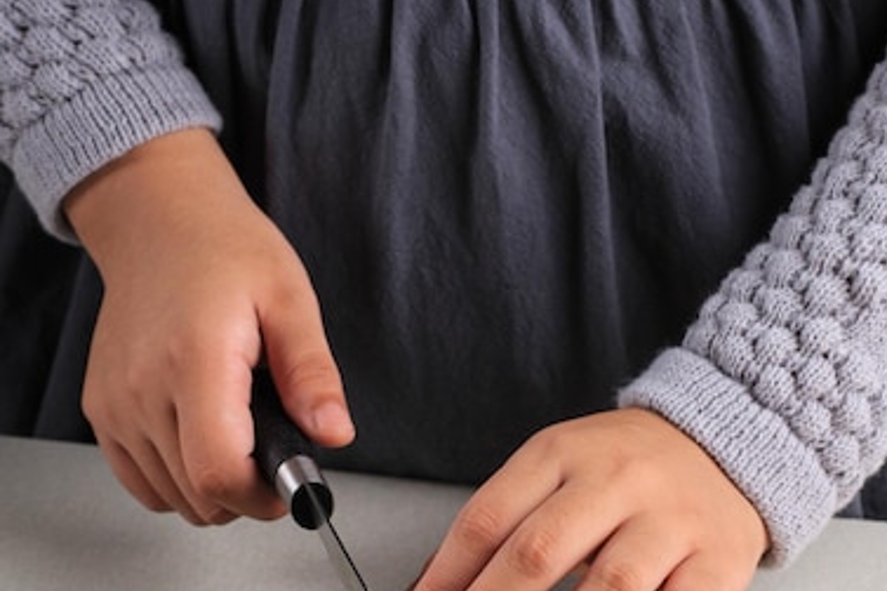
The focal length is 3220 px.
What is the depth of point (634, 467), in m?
0.981
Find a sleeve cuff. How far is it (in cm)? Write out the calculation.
Location: (742, 446)
Edge pixels: (657, 359), (822, 528)
Span in pixels = √((822 - 657)² + (528 - 359)²) = 236 px
True span ≈ 7.4 cm
Distance = focal length · true span / span in pixels = 3220 · 7.4 / 236 = 101.0 cm
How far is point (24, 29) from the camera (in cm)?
110.0
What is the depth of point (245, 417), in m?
1.001
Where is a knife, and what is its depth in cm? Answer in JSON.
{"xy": [318, 516], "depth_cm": 96.9}
